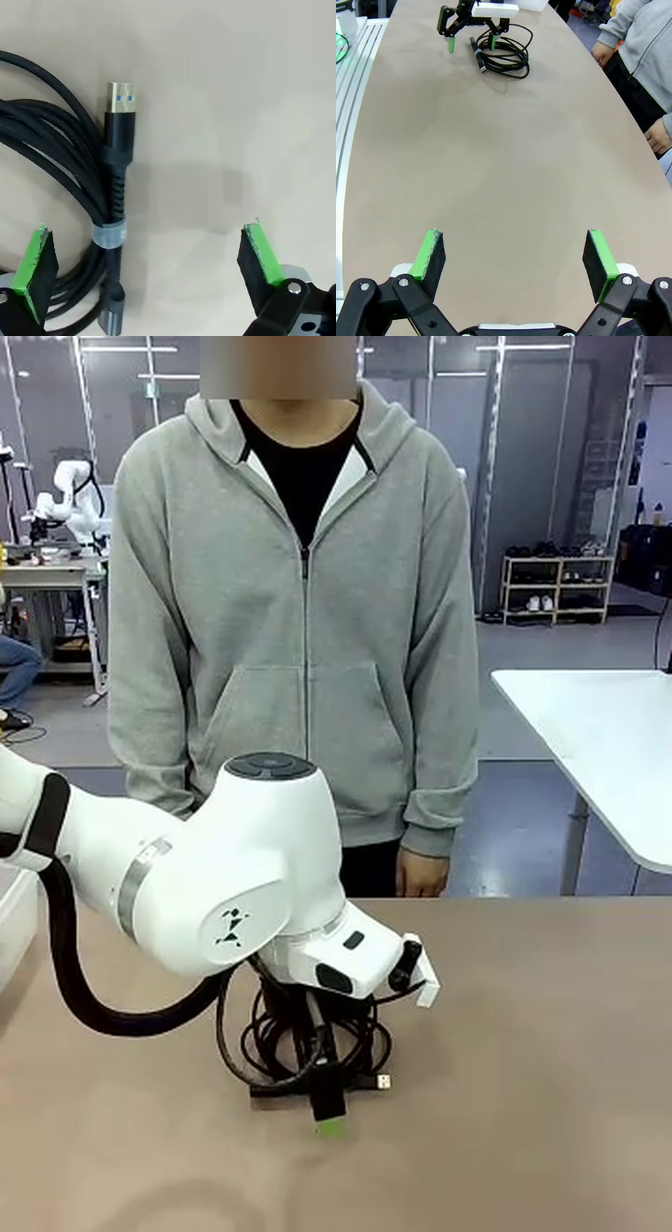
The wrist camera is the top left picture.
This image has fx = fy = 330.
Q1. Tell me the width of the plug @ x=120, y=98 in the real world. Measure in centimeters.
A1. Around 1.2 centimeters

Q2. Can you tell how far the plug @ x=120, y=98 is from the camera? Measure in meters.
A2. Around 0.134 meters

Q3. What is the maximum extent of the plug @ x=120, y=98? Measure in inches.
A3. Around 1.4 inches

